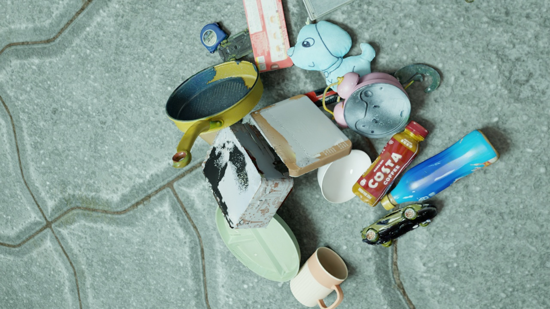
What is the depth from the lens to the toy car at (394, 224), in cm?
77.1
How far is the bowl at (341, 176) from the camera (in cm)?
78.6
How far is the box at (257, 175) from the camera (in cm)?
73.6
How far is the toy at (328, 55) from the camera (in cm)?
75.6
